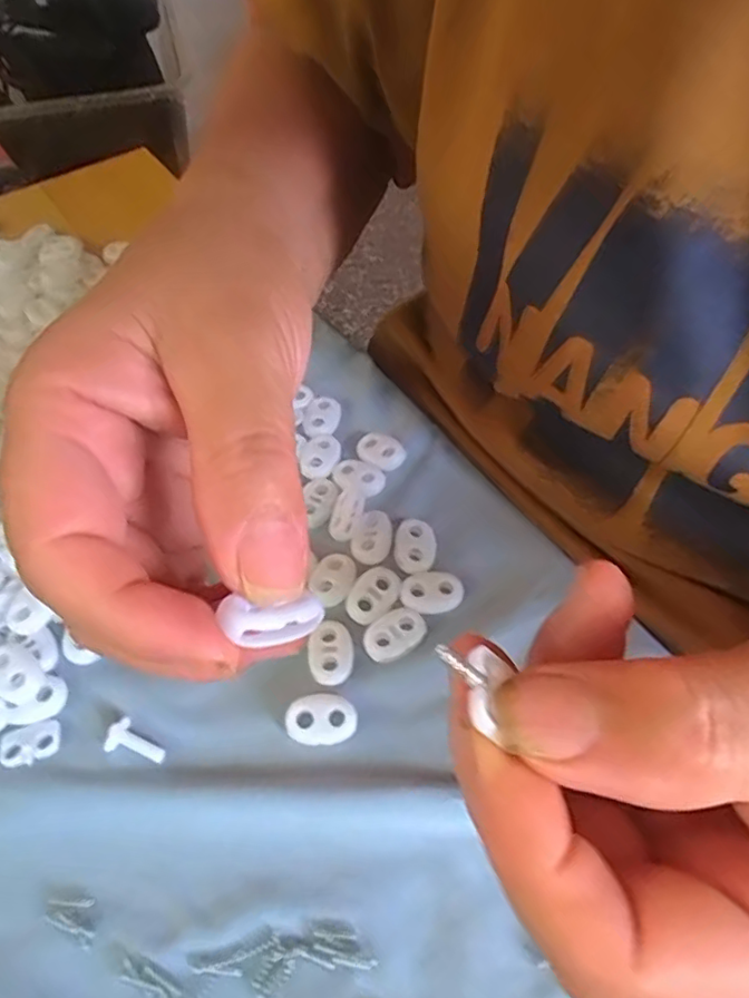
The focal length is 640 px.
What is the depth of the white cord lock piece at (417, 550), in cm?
23.7
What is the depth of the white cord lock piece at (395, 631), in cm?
21.8
